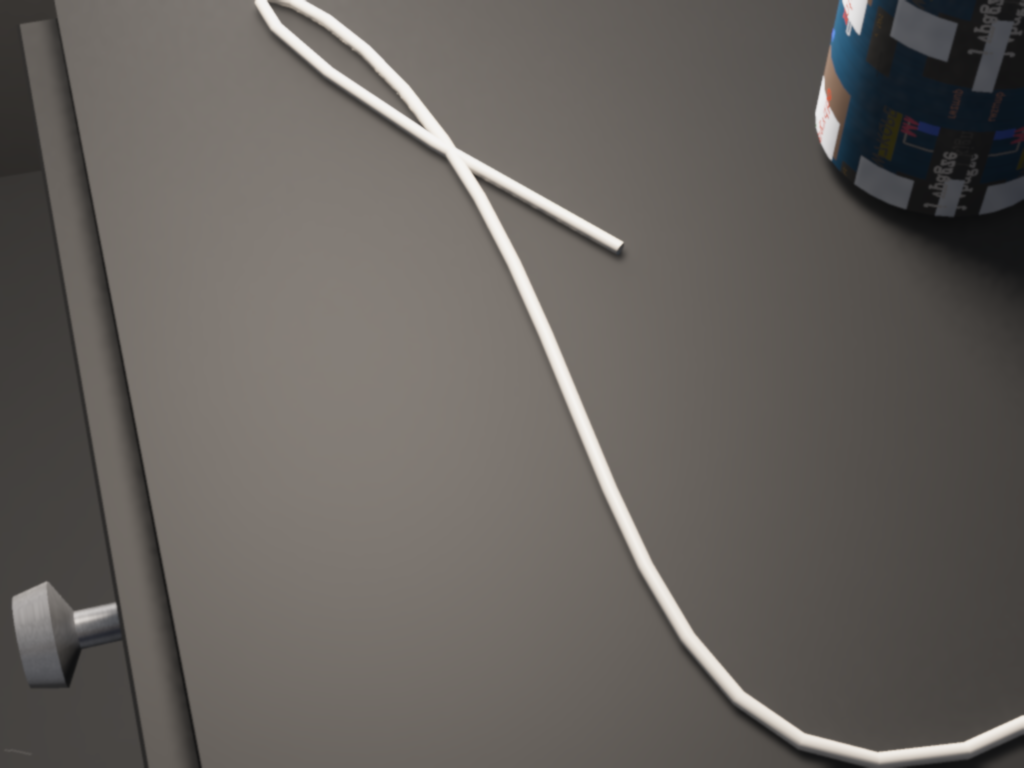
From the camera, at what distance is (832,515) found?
40.9cm

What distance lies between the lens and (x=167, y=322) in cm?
43.8

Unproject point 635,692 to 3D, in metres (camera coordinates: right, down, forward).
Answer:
(0.025, 0.064, 0.381)

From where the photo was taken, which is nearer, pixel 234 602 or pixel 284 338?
pixel 234 602

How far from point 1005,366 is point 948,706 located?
3.67 inches

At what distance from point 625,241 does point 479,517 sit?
0.089 meters

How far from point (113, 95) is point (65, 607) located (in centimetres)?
13.3

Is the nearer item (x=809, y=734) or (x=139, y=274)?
(x=809, y=734)

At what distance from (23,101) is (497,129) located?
80.5 centimetres

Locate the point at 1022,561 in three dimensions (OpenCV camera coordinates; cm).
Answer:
(11.1, 3.9, 40.3)

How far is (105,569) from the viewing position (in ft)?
3.510

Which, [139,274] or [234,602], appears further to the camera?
[139,274]

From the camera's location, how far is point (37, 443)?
112.3 centimetres

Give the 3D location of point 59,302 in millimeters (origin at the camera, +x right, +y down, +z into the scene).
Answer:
(-291, -52, 1191)

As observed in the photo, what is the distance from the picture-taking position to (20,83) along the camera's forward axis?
1199mm

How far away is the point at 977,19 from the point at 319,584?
0.190 metres

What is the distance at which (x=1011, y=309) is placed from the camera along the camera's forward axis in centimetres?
44.7

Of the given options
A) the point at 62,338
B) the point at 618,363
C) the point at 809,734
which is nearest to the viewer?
the point at 809,734

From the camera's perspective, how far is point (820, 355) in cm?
43.7

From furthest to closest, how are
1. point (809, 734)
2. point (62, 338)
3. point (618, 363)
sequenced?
point (62, 338), point (618, 363), point (809, 734)

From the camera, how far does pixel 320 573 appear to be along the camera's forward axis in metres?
0.397

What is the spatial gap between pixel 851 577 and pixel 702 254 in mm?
96

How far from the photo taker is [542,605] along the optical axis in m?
0.393
